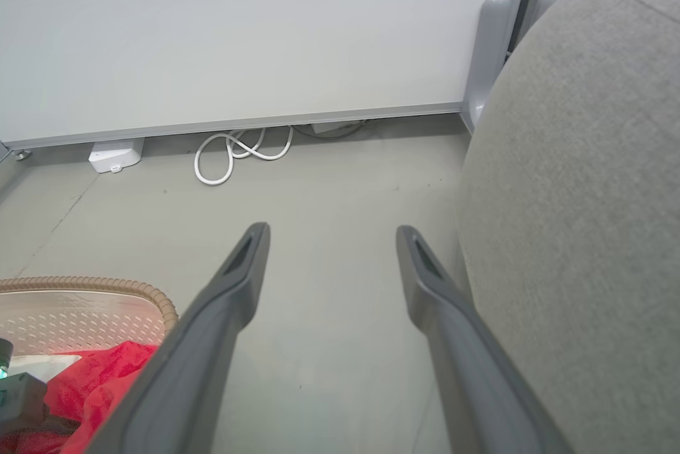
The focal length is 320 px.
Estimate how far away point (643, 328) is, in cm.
10.1
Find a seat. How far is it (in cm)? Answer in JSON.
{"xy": [623, 213], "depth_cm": 11.6}
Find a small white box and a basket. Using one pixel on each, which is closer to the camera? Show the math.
Small white box: at (113, 157), depth ≈ 63.3 cm
Basket: at (52, 284), depth ≈ 28.1 cm
Comparison: 28.1 < 63.3
Answer: basket
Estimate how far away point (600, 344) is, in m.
0.119
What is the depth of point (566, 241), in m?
0.143
